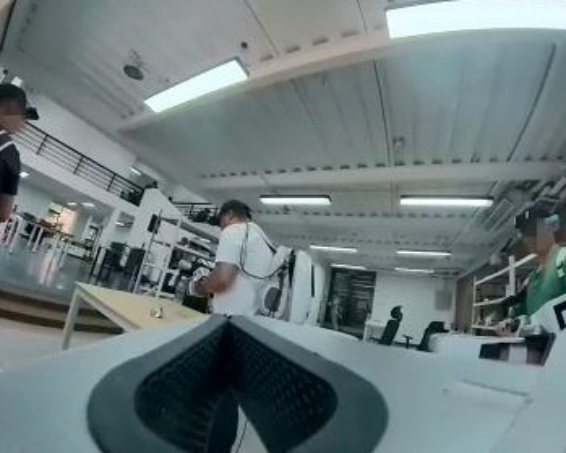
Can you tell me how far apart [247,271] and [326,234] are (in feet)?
14.730

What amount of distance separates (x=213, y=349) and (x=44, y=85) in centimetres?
396.6

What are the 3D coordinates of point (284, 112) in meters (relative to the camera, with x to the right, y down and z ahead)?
(0.052, -1.219, 2.494)

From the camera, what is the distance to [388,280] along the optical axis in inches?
211.31

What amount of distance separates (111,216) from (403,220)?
5.394 metres

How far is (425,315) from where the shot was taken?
16.339 ft

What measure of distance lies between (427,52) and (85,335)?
4.046 m

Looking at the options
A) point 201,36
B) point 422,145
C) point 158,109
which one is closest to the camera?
point 201,36

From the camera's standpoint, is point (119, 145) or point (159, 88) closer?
point (159, 88)

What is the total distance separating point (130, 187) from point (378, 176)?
4.136m

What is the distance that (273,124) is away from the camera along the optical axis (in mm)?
2712

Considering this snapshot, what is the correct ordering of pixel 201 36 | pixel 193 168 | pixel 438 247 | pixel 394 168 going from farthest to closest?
pixel 438 247
pixel 193 168
pixel 394 168
pixel 201 36

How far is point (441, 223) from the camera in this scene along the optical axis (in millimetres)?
4312

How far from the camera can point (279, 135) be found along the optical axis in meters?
2.930

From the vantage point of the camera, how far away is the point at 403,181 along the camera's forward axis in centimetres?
319.4

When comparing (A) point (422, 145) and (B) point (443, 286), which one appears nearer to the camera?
(A) point (422, 145)

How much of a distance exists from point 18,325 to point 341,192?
4542mm

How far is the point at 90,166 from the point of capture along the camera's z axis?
3273 mm

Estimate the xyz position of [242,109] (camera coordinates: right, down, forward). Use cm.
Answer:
(-41.7, -131.0, 252.1)

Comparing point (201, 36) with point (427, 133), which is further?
point (427, 133)

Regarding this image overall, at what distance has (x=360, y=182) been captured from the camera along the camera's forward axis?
3439 millimetres

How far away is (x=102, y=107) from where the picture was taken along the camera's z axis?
2679 mm

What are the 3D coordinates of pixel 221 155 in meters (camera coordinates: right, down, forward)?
(-0.944, -1.122, 3.631)
